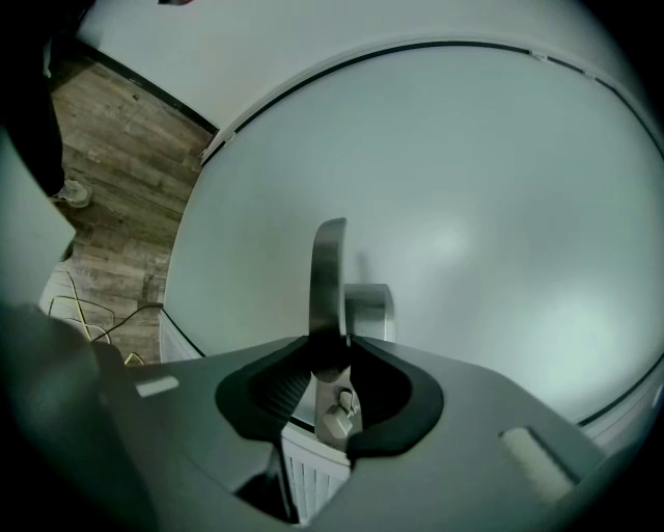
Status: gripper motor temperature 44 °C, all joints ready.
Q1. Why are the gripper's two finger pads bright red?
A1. The finger pads aren't red; they are black.

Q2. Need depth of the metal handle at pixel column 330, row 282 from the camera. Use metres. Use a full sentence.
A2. The z-distance from the camera to the metal handle at pixel column 330, row 282 is 0.09 m.

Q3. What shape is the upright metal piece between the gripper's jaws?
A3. It is a long, narrow bar with a rounded, slightly curved top end.

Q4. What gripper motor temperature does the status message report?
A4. The status message reports a gripper motor temperature of 44 °C.

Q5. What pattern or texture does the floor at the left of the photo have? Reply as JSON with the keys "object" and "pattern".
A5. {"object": "floor", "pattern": "wood-grain planks"}

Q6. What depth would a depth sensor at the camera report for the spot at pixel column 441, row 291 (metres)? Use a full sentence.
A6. The spot at pixel column 441, row 291 has a depth from the camera of 0.13 m.

